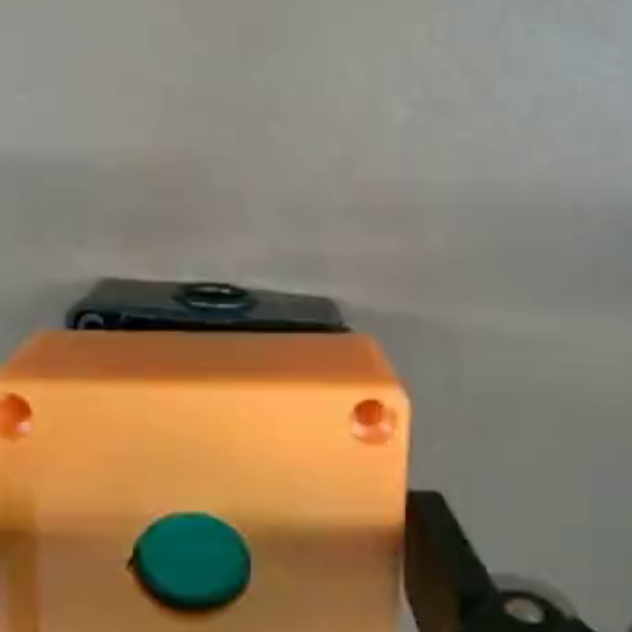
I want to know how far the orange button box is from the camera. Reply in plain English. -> The depth is 0.126 m.
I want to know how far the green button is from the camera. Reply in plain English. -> The depth is 0.129 m.
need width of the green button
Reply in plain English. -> About 0.022 m.
